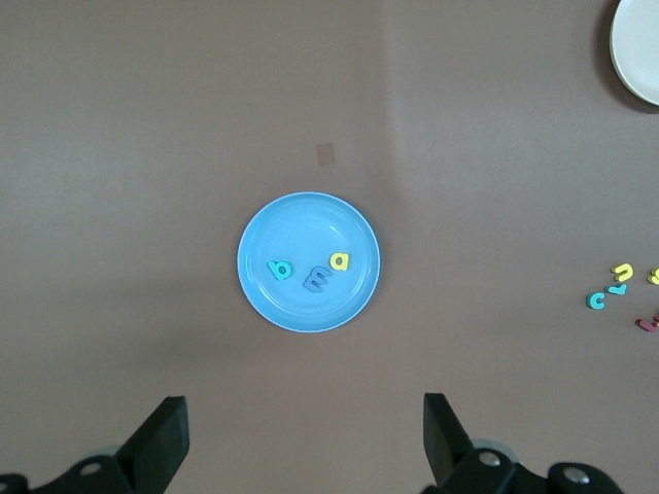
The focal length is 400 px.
the blue plate at (x=307, y=249) L-R distance from jaws: Left 2.7 cm.
depth at the blue plate at (x=307, y=249): 57.3 cm.
the blue plate at (x=307, y=249) vertical displacement from fingertip boresight, wrist camera: Up 2.9 cm.
